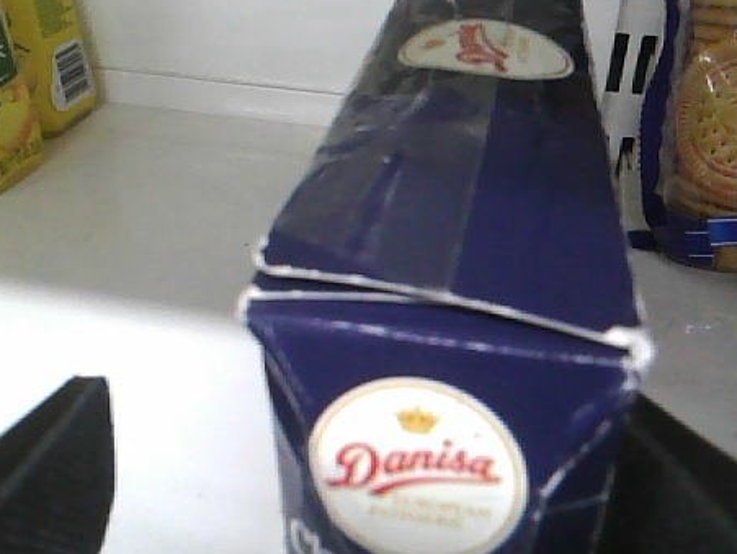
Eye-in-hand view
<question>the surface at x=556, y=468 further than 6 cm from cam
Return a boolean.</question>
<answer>True</answer>
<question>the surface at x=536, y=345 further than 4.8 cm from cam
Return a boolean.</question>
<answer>True</answer>
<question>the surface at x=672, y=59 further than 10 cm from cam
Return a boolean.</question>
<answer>True</answer>
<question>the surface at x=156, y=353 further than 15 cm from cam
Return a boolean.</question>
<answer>True</answer>
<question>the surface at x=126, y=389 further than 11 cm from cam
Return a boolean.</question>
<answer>True</answer>
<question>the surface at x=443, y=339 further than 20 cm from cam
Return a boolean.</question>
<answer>False</answer>
